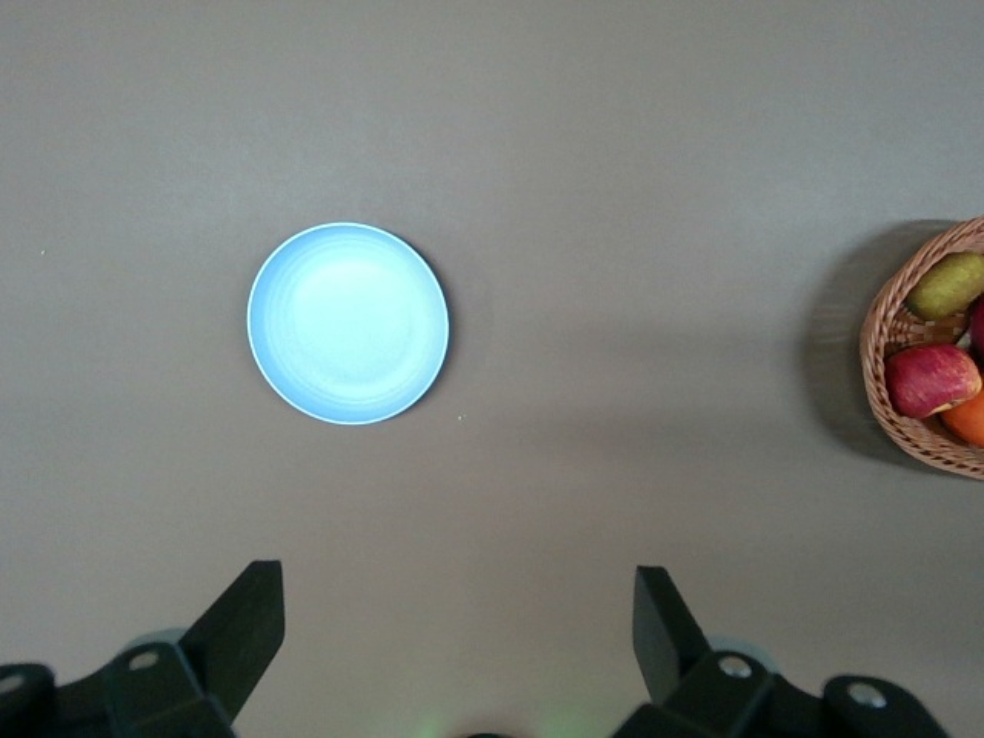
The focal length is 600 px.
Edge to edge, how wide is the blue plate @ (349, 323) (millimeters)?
About 199 mm, judging by the image.
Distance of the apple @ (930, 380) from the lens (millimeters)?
Close to 528 mm.
